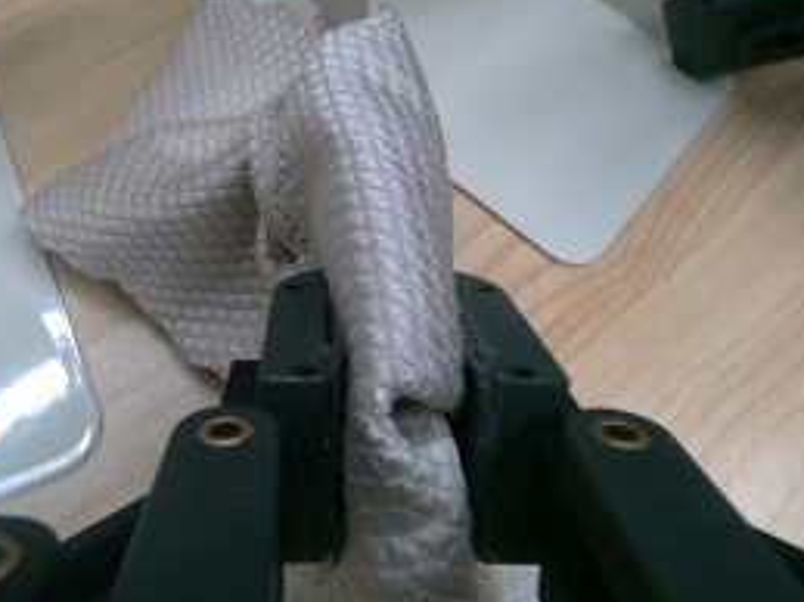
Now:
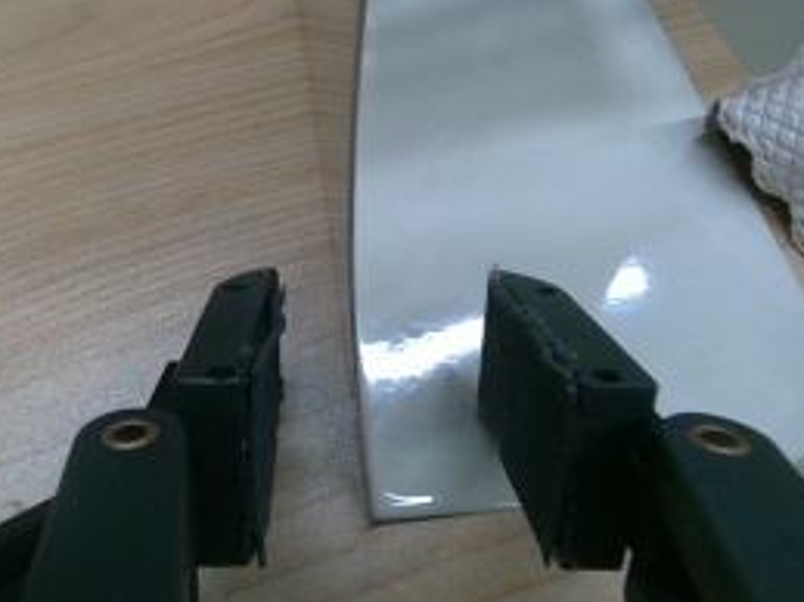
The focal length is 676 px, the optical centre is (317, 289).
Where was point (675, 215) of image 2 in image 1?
[13, 325]
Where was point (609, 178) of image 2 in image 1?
out of view
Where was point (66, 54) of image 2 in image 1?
out of view
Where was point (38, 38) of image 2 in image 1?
out of view
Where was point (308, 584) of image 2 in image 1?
out of view
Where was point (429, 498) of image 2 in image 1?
out of view
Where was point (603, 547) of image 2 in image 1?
on the gripper
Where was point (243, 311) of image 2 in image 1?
on the gripper
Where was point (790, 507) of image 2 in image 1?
on the gripper
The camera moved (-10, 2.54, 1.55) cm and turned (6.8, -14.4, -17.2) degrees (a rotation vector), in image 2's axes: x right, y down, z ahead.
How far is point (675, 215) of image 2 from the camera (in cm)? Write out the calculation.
Match in image 1: (13, 325)
Lens distortion: small
With the camera's turn undone = (13, 325) rotated by (-6.8, 14.4, 17.2) degrees = (188, 338)
Parallax in x = 188 - 675 = -487 px
Pixels from centre = 188 - 317 = -129 px
Depth = (focal length · move right - pixels from centre · move ahead) / parallax = (676 · (-10) - (-129) · 1.55) / (-487) = (-6760 - (-199.95)) / (-487) = -6560.05 / (-487) = 13.5 cm
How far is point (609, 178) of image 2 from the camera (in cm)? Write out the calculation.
Match in image 1: out of view, so can't triangulate
Depth by eye ≈ 13.8 cm
